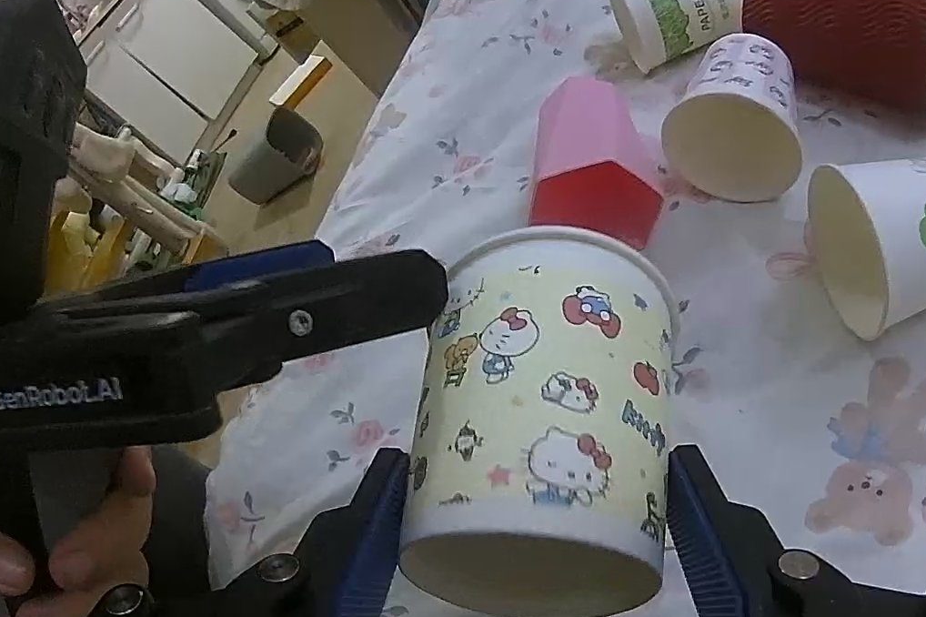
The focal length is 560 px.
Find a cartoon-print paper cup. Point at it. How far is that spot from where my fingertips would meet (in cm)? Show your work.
Where the fingertips would meet: at (542, 471), depth: about 12.9 cm
Cartoon-print paper cup: at (546, 401), depth: about 10.4 cm
Ahead = object depth - fingertip depth = 10.4 - 12.9 = -2.5 cm
Right of the fingertips: about 0.0 cm
Down from the fingertips: about -2.1 cm
Straight-line distance = sqrt(ahead^2 + right^2 + down^2) = sqrt((-2.5)^2 + 0.0^2 + (-2.1)^2) = 3.3 cm
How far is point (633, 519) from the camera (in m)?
0.10
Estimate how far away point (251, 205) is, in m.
1.63
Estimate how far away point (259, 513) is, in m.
0.28
